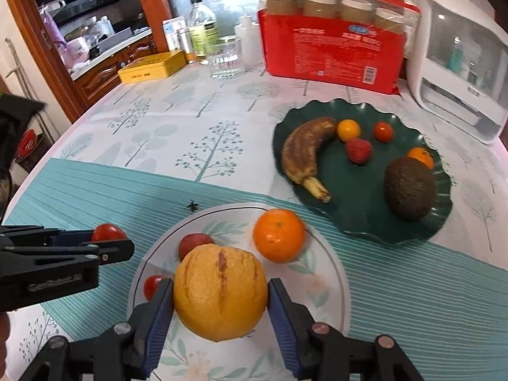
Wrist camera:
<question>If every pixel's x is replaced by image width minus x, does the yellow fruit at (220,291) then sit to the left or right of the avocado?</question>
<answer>Right.</answer>
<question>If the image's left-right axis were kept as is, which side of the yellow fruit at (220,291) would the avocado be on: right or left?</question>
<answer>Right.</answer>
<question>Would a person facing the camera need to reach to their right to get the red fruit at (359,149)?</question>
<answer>No.</answer>
